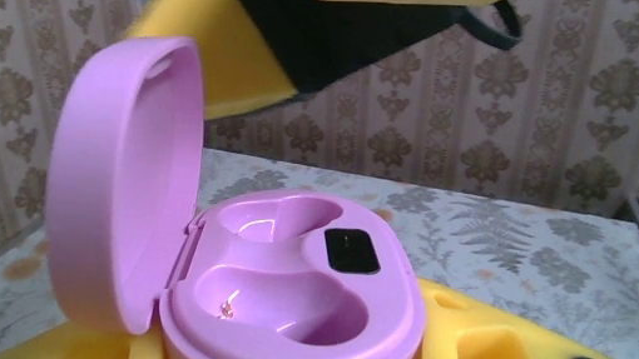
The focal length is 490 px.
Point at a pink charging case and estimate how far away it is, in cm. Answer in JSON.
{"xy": [283, 294], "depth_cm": 7.5}
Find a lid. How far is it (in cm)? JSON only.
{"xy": [103, 213], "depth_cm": 5.7}
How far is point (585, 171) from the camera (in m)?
0.666
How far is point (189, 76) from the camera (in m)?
0.096
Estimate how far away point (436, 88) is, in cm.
69.9
